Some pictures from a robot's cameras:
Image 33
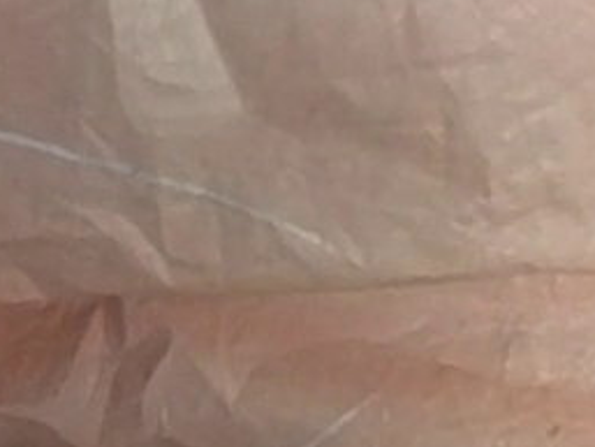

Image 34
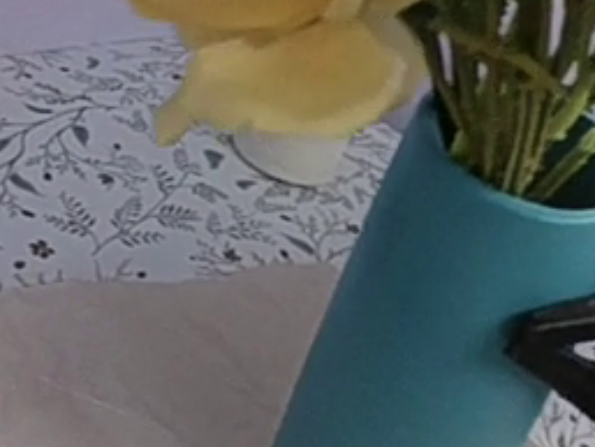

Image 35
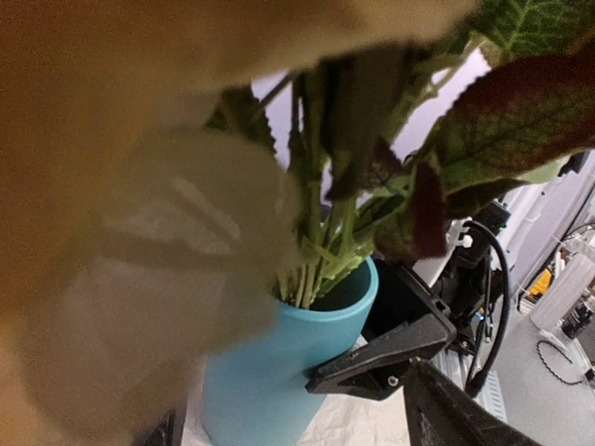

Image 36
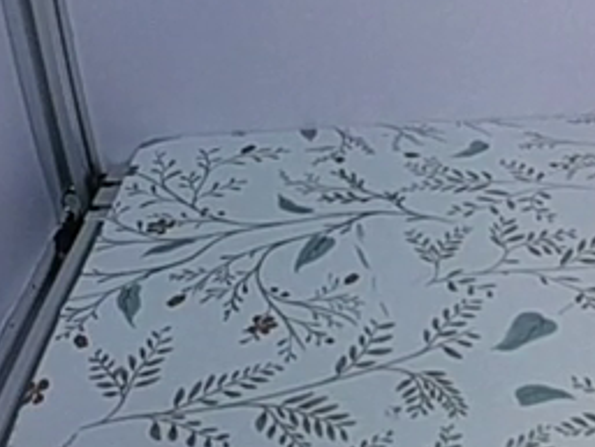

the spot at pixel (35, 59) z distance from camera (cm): 47
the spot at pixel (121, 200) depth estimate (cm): 46
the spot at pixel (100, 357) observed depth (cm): 35
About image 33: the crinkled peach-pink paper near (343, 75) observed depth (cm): 8
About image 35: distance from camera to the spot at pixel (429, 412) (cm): 7
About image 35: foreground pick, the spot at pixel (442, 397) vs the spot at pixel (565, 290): spot at pixel (442, 397)
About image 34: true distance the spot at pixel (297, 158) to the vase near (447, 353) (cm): 46
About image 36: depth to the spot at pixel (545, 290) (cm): 35
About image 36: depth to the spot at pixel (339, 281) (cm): 38
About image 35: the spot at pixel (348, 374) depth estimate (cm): 13
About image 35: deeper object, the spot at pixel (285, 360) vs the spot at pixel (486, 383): spot at pixel (486, 383)
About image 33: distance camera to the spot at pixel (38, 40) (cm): 8
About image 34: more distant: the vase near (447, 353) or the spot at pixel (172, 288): spot at pixel (172, 288)
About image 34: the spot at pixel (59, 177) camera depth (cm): 57
